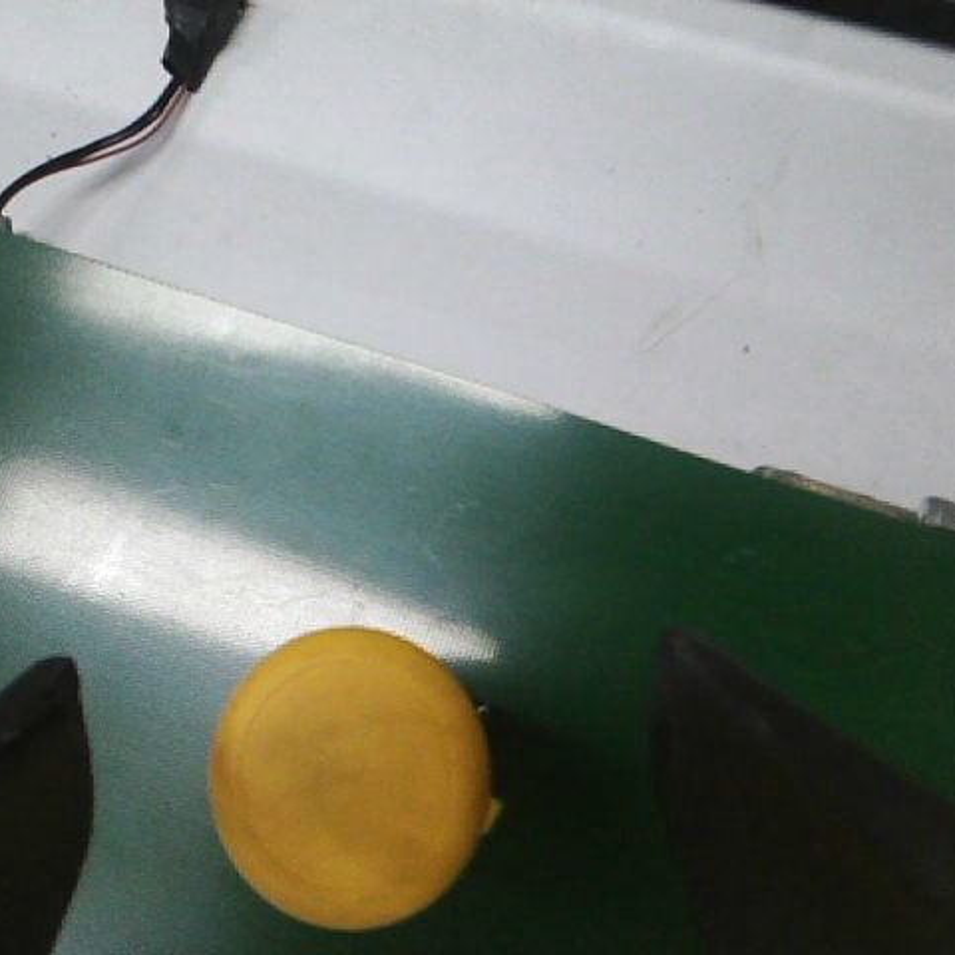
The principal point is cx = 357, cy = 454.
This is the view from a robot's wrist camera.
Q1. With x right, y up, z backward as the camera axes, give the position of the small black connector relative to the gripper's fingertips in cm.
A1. (-5.9, 16.1, -20.5)

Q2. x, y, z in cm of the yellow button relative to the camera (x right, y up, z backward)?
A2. (-0.1, -4.0, -12.6)

